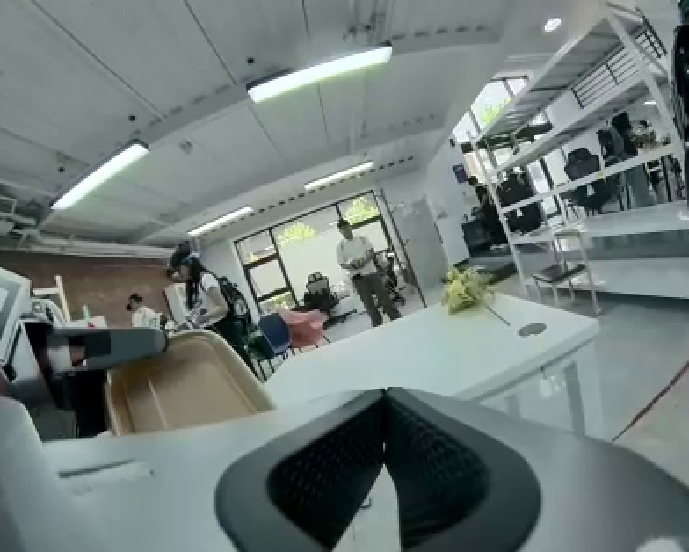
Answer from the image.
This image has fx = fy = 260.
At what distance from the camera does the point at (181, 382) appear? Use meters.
Close to 0.22m.
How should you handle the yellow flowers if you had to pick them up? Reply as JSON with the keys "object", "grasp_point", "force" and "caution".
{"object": "yellow flowers", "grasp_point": "the stems", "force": "gentle", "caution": "avoid squeezing the blooms, as they could be crushed"}
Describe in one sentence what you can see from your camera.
I see a tilted view of a bright indoor workspace with a white table holding a bunch of yellow flowers, a tan tray beside it, several people and chairs in the background, and a white metal bunk-like frame on the right.
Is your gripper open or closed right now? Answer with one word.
Closed
